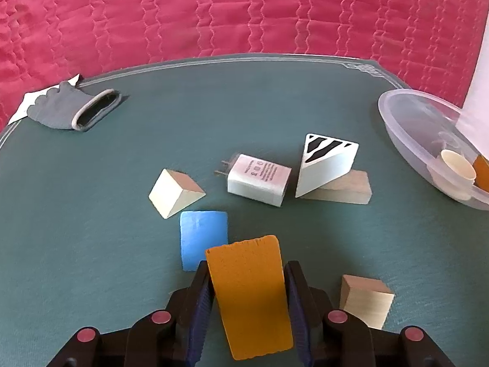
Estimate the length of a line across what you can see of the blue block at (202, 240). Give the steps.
Physical span: about 3.0 cm
Endpoints: (180, 241), (227, 240)
Apparent span = sqrt((227 - 180)^2 + (241 - 240)^2) = 47 px
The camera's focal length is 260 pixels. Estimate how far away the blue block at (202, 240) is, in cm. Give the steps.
Depth = focal length * physical span / apparent span = 260 * 3.0 / 47 = 16.6 cm
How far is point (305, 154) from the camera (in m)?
0.173
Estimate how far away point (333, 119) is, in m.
0.290
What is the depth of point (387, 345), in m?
0.066
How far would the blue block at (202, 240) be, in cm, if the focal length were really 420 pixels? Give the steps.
Depth = focal length * physical span / apparent span = 420 * 3.0 / 47 = 26.8 cm
